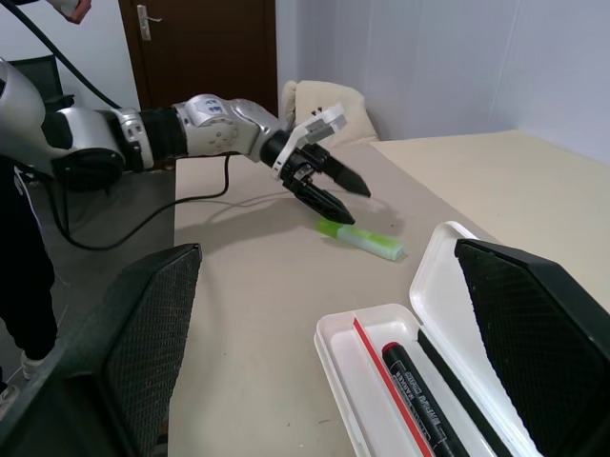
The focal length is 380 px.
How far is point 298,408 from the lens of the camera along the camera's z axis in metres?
0.263

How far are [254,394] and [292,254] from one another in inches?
7.05

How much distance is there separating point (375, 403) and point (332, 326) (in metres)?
0.074

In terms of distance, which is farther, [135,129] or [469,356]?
[135,129]

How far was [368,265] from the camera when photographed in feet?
1.342

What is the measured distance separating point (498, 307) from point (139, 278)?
75 mm

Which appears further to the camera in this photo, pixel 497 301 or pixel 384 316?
pixel 384 316

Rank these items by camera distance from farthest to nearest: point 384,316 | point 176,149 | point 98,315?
point 176,149 → point 384,316 → point 98,315

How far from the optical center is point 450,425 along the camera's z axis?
9.37 inches

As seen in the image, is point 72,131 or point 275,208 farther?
point 275,208

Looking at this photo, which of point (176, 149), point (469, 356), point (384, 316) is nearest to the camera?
point (469, 356)

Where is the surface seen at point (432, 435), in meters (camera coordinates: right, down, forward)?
(0.081, 0.131, 0.232)

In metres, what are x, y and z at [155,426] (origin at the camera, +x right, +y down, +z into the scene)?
(-0.028, 0.038, 0.070)

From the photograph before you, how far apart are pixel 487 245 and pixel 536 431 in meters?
0.041

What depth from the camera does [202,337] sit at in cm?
31.9

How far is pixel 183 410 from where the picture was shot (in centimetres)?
26.0

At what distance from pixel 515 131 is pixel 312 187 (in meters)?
0.641

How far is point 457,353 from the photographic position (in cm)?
27.9

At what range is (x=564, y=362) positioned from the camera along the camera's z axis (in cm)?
6.2

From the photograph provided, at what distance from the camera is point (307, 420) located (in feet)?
0.838

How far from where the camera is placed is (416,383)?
26.1 centimetres

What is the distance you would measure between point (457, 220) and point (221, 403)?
374 millimetres

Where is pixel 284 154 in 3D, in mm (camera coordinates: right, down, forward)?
(-21, -83, 434)
